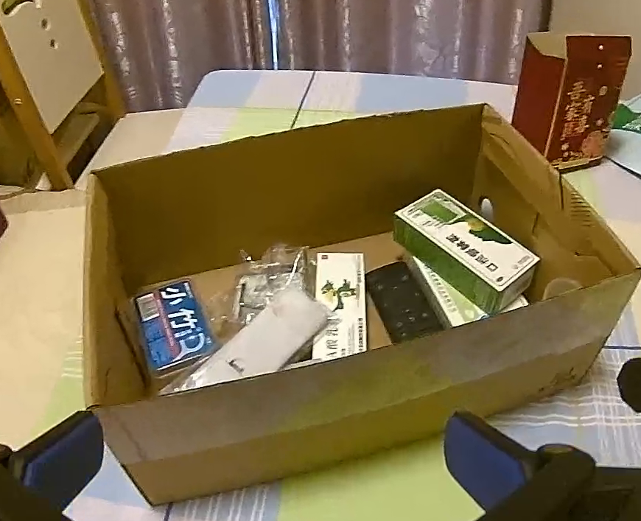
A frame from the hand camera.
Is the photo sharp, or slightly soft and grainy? Slightly soft and grainy
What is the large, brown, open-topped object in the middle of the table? A cardboard box
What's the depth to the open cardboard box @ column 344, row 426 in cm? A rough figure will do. 31
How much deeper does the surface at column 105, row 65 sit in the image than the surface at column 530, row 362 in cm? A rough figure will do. 96
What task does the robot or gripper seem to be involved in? Packing or unpacking a box
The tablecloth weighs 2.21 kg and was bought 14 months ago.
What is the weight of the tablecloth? 2.21 kg
